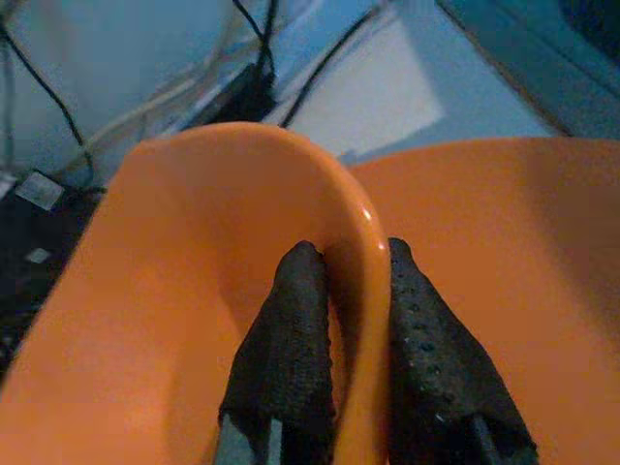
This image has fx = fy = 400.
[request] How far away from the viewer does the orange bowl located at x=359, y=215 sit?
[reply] 0.079 meters
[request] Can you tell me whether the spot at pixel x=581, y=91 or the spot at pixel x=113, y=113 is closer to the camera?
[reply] the spot at pixel x=581, y=91
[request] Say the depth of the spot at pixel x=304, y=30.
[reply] 0.354 meters
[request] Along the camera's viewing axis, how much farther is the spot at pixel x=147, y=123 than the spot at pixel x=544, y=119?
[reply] 0.245 meters
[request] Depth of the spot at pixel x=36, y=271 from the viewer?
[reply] 0.400 meters
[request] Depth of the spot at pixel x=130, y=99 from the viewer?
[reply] 0.393 meters
